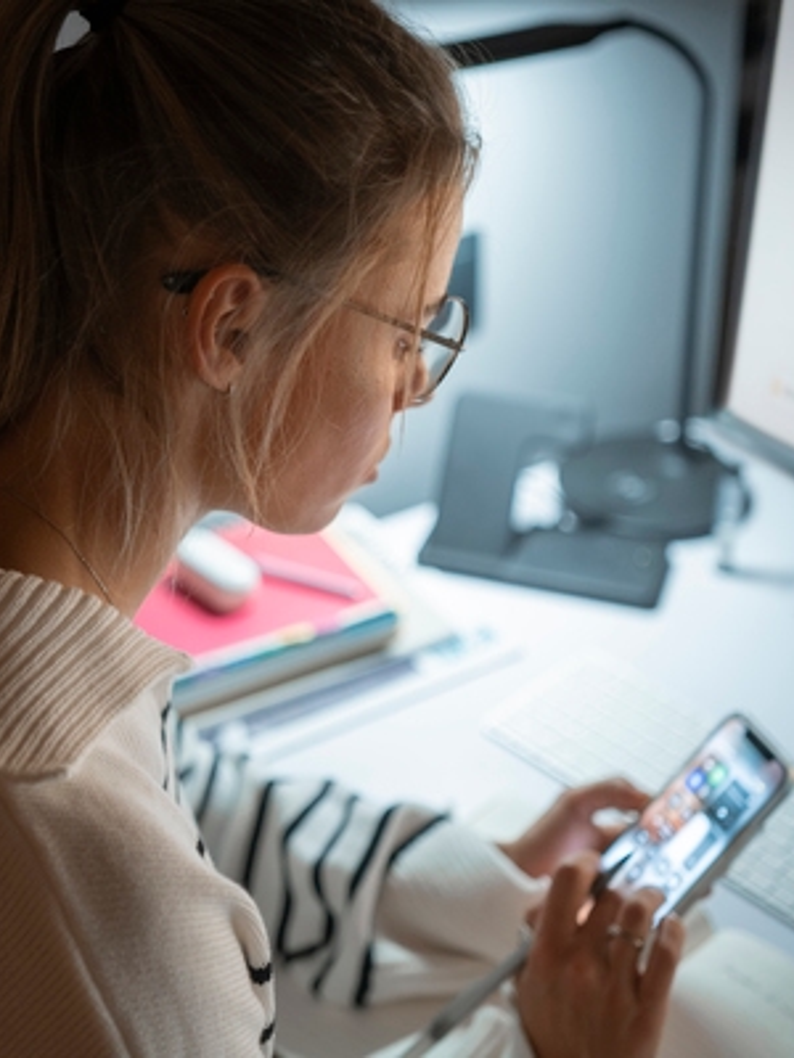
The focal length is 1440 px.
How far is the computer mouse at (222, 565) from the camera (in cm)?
108.5
